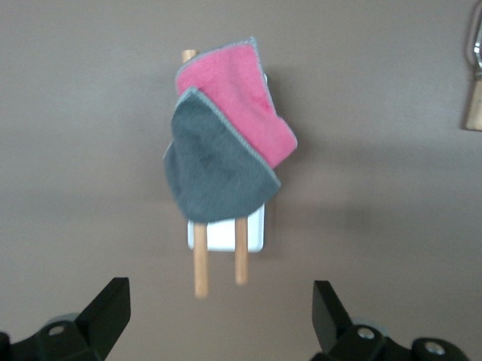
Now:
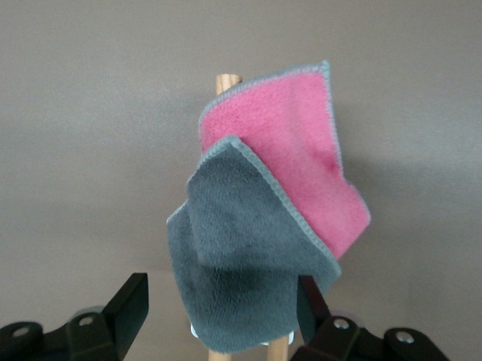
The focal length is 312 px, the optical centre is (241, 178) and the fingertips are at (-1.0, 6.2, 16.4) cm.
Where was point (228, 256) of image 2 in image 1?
[198, 162]
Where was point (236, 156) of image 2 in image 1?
[196, 99]
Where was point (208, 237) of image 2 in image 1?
[184, 152]
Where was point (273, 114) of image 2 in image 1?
[218, 72]
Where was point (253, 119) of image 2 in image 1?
[205, 76]
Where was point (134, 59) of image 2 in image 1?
[130, 45]
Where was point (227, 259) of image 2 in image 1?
[197, 165]
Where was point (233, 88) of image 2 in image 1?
[193, 58]
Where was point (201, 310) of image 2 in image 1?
[185, 199]
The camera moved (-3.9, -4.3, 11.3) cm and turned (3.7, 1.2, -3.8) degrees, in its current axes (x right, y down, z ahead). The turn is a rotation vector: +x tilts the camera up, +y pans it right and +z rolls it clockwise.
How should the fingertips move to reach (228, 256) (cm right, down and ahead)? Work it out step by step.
Match in image 1: (198, 162)
Lens distortion: small
With the camera's turn undone = (198, 162) rotated by (-3.7, -1.2, 3.8) degrees = (192, 179)
Shift in y = 179 − 256 = -77 px
Pixels from centre = 179 − 178 = 1 px
Depth = (focal length × move down − pixels from centre × move ahead) ÷ shift = (312 × (-4.3) − 1 × 11.3) ÷ (-77) = (-1341.6 − 11.3) ÷ (-77) = -1352.9 ÷ (-77) = 17.6 cm
Right of the camera = (x − centre x) × depth ÷ focal length = (228 − 241) × 17.6 ÷ 312 = -0.7 cm
Down from the camera = (y − centre y) × depth ÷ focal length = (256 − 178) × 17.6 ÷ 312 = 4.4 cm
From the fingertips = (right, down, depth) − fingertips = (-0.7, 4.4, 17.6) − (-1.0, 6.2, 16.4) = (0.3, -1.8, 1.2) cm
Would closing now pinch that exact spot? maybe
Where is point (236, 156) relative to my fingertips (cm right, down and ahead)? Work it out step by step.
Match in image 1: (196, 99)
Lens distortion: small
With the camera's turn undone = (196, 99) rotated by (-3.7, -1.2, 3.8) degrees = (195, 117)
Shift in x = 195 − 236 = -41 px
Pixels from centre = 195 − 241 = -46 px
Depth = (focal length × move right − pixels from centre × move ahead) ÷ shift = (312 × (-3.9) − (-46) × 11.3) ÷ (-41) = (-1216.8 − (-519.8)) ÷ (-41) = -697 ÷ (-41) = 17.0 cm
Right of the camera = (x − centre x) × depth ÷ focal length = (236 − 241) × 17.0 ÷ 312 = -0.3 cm
Down from the camera = (y − centre y) × depth ÷ focal length = (156 − 178) × 17.0 ÷ 312 = -1.2 cm
From the fingertips = (right, down, depth) − fingertips = (-0.3, -1.2, 17.0) − (-1.0, 6.2, 16.4) = (0.7, -7.4, 0.6) cm
Would closing now pinch that exact spot? no
